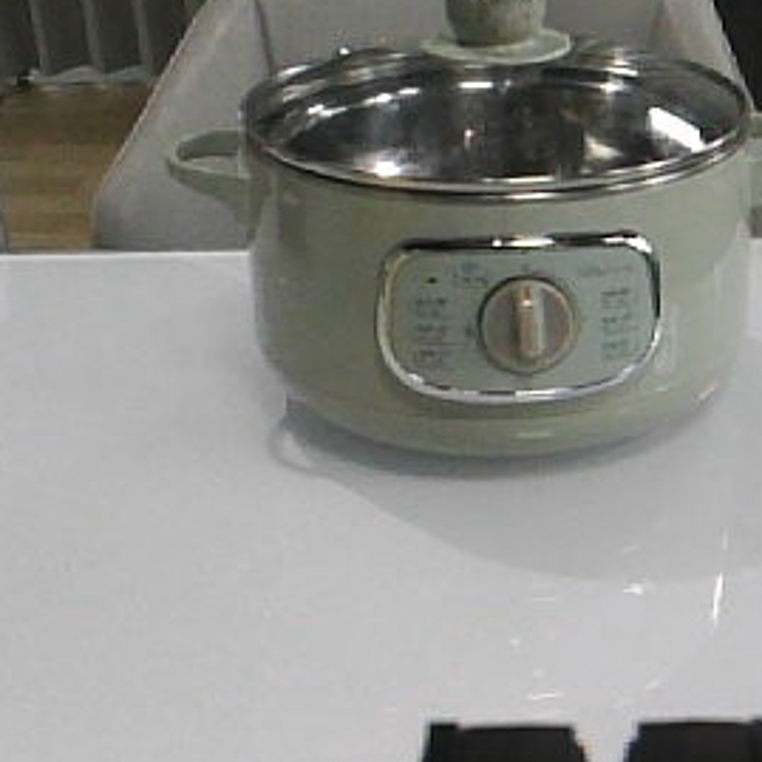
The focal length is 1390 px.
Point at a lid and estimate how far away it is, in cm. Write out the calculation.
Position in the image: (389, 100)
Edges: (274, 76), (744, 96)
Span in pixels = √((744 - 274)² + (96 - 76)²) = 470 px
Real span ≈ 23.0 cm
Depth = focal length × real span / span in pixels = 1390 × 23.0 / 470 = 68.0 cm
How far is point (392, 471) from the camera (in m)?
0.65
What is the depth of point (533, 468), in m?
0.65
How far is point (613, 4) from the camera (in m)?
1.00
